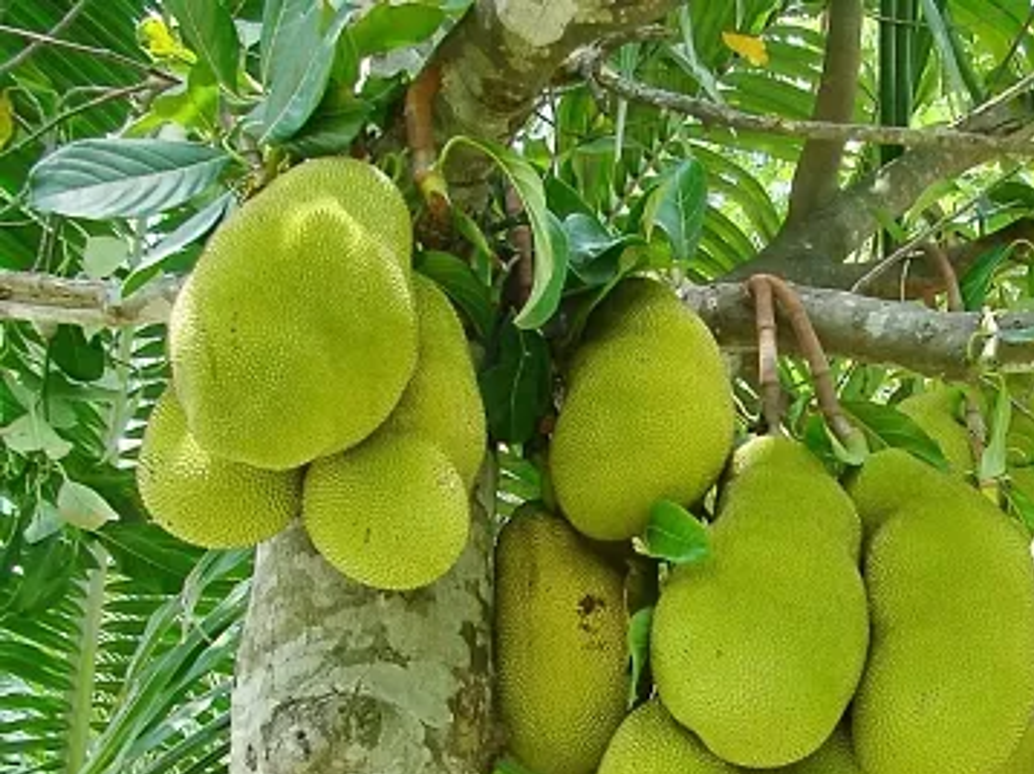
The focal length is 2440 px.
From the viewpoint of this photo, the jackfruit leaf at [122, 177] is 2.08 m away.
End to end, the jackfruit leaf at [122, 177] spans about 0.17 m.
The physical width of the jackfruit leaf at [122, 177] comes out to 0.06 m.
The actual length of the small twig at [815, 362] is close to 0.18 m.
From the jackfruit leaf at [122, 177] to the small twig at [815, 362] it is 0.67 m.
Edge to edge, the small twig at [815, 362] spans 0.02 m.
